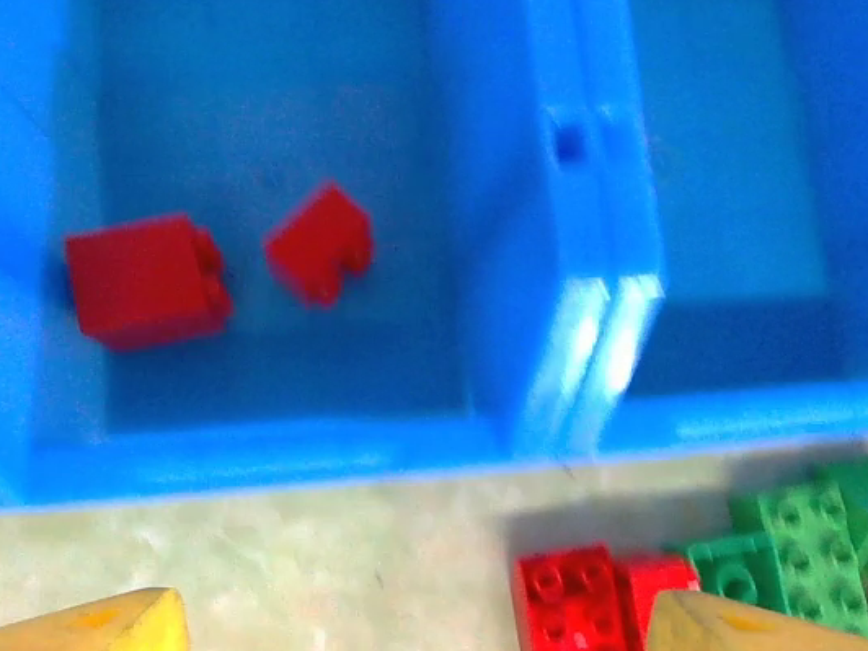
Question: Taking x as the pixel column, increasing rightward, which object would argmin over x return: the green bricks at column 810, row 553 or the studded red brick at column 589, row 643?
Answer: The studded red brick.

Question: If the arm picks up the green bricks at column 810, row 553 and sets it down on the studded red brick at column 589, row 643, is its sideways motion in the image rightward?
Answer: No.

